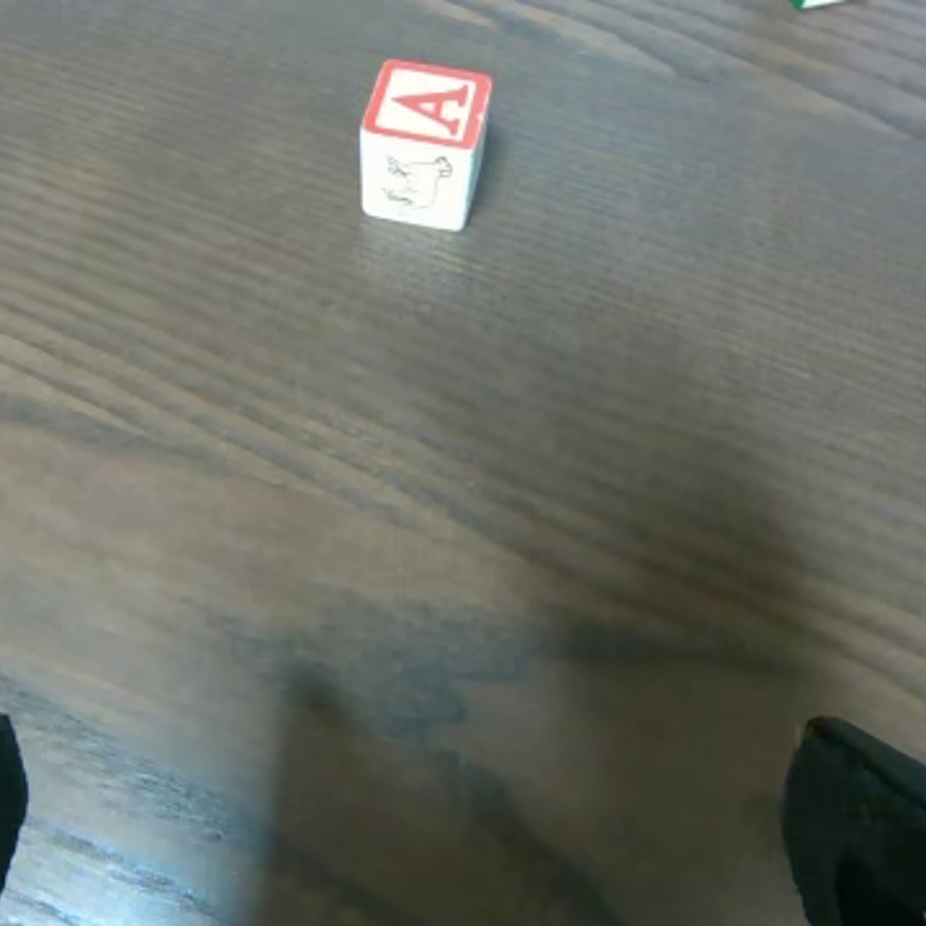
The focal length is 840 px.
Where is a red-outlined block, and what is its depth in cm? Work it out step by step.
Position in the image: (428, 104)
Opposite edges: (373, 94), (485, 114)
Span in pixels = √((485 − 373)² + (114 − 94)²) = 114 px
Actual span ≈ 3.0 cm
Distance from the camera = focal length × actual span ÷ span in pixels = 840 × 3.0 ÷ 114 = 22.1 cm
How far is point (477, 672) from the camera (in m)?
0.184
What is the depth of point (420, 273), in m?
0.233
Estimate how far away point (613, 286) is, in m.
0.232
